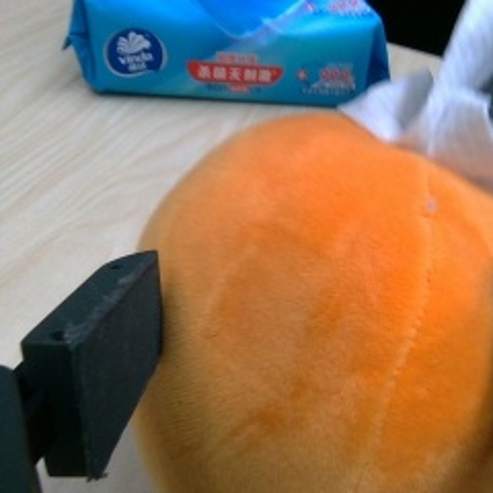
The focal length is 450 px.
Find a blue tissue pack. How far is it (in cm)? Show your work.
Location: (290, 52)
Opposite edges: (77, 53), (387, 53)
Apparent size = 387 - 77 = 310 px
Actual size ~ 20.0 cm
Depth = focal length * actual size / apparent size = 450 * 20.0 / 310 = 29.0 cm
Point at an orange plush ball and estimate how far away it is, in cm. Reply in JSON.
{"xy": [333, 387], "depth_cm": 7.9}
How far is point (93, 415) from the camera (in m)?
0.064
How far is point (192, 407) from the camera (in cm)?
7.9
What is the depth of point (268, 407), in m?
0.073
